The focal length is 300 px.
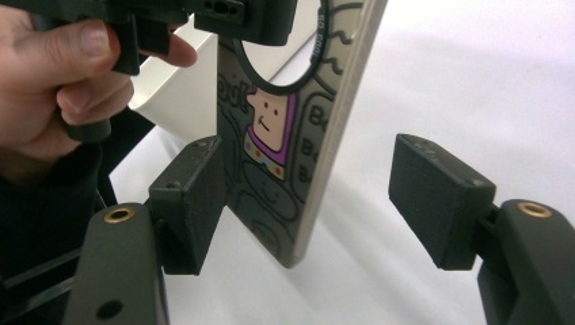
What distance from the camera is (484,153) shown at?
0.654 ft

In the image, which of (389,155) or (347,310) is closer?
(347,310)

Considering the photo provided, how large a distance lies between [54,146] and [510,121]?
1.010 feet

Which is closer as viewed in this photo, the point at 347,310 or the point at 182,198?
the point at 182,198

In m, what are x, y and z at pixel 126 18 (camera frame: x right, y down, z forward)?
(-0.062, -0.056, 0.114)

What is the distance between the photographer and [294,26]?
355 mm

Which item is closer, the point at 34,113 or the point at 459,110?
the point at 34,113

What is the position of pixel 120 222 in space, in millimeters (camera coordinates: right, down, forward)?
(-41, 15, 71)

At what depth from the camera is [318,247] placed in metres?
0.225

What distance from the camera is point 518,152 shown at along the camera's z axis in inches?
7.45

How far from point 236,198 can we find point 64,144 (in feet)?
0.395

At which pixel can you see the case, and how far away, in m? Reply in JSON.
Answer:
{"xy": [278, 156], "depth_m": 0.148}

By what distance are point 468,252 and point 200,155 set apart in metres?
0.080

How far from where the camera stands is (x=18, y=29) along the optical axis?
14.5 cm

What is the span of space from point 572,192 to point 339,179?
0.469 ft

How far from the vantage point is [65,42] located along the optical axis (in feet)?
0.421

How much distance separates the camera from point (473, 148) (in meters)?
0.205

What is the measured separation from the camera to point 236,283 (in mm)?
244
